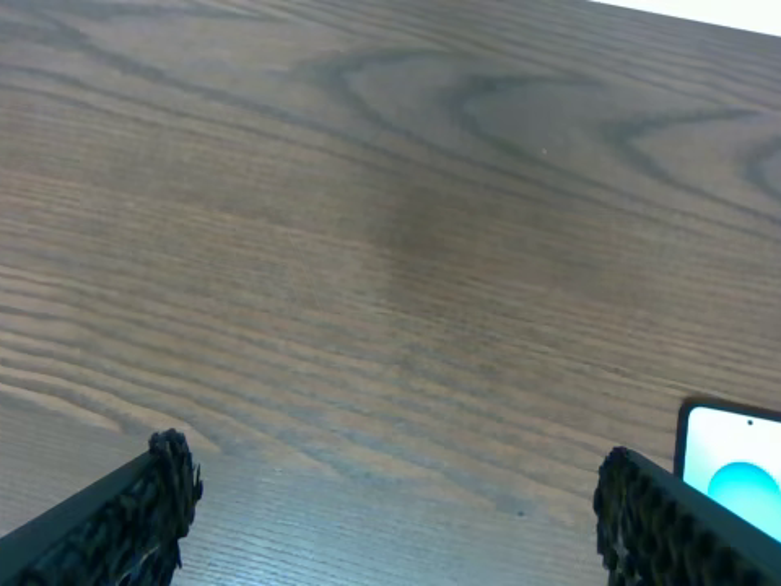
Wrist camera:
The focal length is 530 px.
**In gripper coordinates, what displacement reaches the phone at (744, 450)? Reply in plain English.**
The gripper should go 20.0 cm right, 14.0 cm down and 16.0 cm forward.

